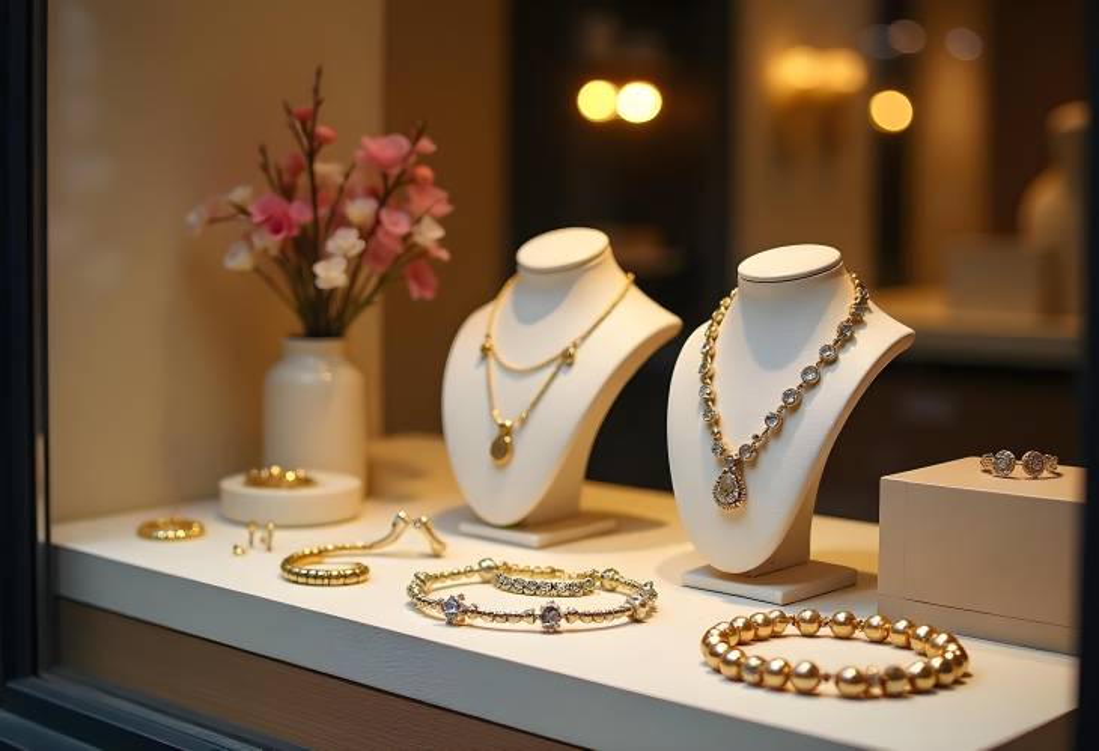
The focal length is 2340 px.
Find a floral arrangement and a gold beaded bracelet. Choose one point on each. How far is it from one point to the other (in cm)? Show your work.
Floral arrangement: at (337, 221), depth ≈ 172.4 cm
Gold beaded bracelet: at (843, 628), depth ≈ 134.0 cm
Gap across the image ≈ 41.4 cm
Depth gap = 172.4 - 134.0 = 38.4 cm
Straight-line distance = √(gap across the image² + depth gap²) = √(41.4² + 38.4²) = 56.5 cm
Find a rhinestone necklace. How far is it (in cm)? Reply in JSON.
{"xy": [771, 420], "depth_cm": 138.8}
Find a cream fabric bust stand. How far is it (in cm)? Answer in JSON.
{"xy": [806, 435], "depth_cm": 137.8}
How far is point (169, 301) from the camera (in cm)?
173.1
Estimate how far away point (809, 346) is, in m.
1.398
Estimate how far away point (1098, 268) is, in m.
1.120
